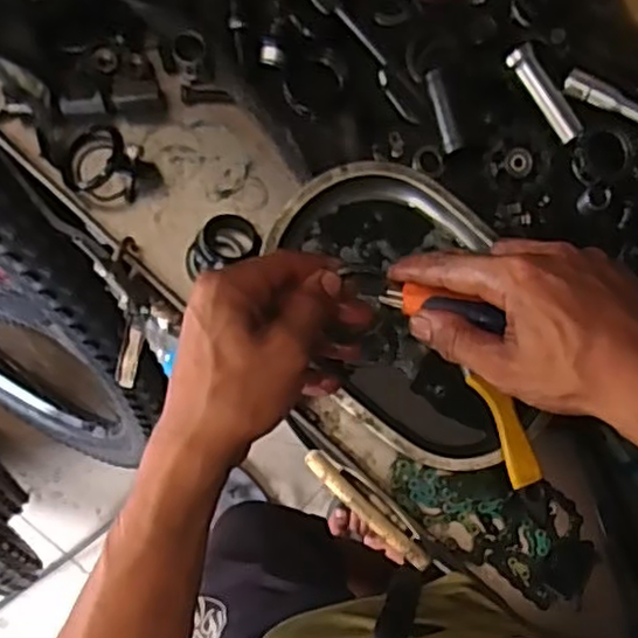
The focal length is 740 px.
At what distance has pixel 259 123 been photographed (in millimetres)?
562

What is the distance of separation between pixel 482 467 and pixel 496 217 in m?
0.181

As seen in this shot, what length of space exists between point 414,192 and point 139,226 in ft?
0.616

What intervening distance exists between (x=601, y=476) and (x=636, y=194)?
204mm

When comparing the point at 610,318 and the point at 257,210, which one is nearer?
the point at 610,318

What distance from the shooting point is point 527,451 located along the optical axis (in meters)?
0.481

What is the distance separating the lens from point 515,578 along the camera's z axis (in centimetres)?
50.4

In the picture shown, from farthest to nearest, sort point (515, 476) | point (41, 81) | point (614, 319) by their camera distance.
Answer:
point (41, 81) > point (515, 476) > point (614, 319)

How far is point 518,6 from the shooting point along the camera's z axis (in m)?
0.553

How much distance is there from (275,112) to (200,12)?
0.078m

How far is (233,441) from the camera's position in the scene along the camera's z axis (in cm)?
38.5

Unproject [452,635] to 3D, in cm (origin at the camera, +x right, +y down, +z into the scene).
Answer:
(8.6, 20.6, 45.4)

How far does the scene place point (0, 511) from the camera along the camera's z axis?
3.291 feet

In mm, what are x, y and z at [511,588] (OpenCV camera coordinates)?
(139, 195, 504)

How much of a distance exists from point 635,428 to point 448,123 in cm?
27.2

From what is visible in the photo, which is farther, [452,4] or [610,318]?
[452,4]

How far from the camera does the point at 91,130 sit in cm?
56.9

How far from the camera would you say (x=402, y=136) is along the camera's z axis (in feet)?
1.821

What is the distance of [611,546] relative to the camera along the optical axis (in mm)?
500

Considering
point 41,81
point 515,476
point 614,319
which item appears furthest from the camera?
point 41,81

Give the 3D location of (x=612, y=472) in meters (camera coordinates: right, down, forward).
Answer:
(0.214, 0.109, 0.506)

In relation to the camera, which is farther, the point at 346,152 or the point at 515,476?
the point at 346,152

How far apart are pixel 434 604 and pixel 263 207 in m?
0.304
